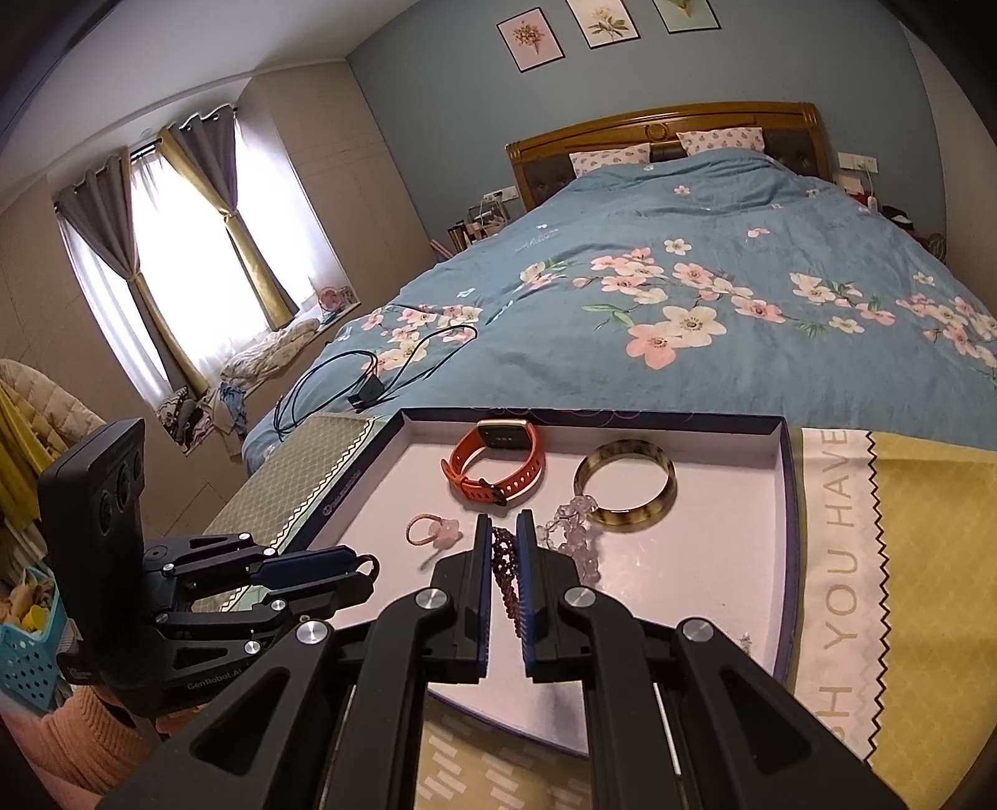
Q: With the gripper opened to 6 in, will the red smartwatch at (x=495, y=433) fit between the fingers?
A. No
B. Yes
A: B. Yes
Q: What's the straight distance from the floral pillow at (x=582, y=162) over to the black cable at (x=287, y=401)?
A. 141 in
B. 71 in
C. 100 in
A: B. 71 in
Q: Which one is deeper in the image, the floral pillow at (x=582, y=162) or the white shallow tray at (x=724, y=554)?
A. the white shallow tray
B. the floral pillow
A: B. the floral pillow
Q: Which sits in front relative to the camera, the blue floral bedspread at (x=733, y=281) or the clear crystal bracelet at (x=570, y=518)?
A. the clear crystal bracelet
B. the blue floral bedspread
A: A. the clear crystal bracelet
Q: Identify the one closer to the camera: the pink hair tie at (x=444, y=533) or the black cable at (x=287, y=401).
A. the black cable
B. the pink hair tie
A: B. the pink hair tie
